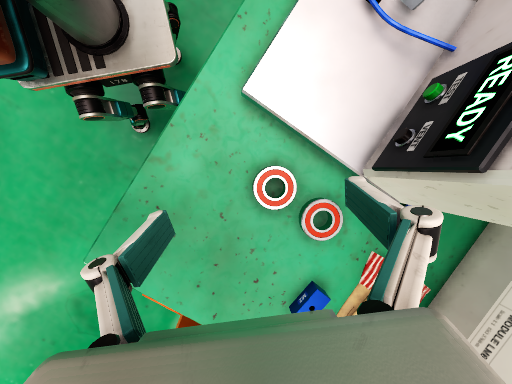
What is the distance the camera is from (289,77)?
0.39 metres

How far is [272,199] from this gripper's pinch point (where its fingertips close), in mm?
250

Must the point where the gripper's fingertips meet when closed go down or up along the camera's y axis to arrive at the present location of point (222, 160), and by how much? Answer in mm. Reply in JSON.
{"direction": "up", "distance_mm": 77}

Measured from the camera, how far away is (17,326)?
4.144ft

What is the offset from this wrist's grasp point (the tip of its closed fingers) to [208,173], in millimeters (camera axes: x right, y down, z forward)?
(-96, -50, 255)

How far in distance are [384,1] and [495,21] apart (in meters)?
0.17

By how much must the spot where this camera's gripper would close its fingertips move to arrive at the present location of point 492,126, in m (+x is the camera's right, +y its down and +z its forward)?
(0.243, -0.080, 0.043)

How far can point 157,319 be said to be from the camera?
132.9cm

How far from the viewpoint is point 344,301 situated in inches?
19.08

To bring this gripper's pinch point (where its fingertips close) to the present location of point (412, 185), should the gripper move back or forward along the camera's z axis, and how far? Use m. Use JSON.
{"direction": "forward", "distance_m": 0.144}

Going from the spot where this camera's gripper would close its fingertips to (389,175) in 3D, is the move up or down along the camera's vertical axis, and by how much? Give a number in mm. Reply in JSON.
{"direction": "up", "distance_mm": 39}

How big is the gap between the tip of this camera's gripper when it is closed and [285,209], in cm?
28.5

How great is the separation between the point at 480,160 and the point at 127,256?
0.32m

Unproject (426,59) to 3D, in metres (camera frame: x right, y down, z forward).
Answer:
(0.331, -0.257, 0.406)

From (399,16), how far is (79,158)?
4.928ft

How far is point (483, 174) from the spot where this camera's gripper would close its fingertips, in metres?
0.23

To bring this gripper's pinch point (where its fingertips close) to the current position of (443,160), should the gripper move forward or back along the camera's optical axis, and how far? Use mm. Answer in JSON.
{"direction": "forward", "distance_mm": 72}

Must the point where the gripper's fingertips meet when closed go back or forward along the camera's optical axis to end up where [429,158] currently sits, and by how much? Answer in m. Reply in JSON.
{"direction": "forward", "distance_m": 0.092}

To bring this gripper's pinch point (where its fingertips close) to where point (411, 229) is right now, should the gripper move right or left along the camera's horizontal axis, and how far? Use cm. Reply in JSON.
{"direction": "right", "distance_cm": 7.1}

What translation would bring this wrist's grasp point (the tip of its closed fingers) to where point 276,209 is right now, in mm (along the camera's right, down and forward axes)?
(42, 23, 251)
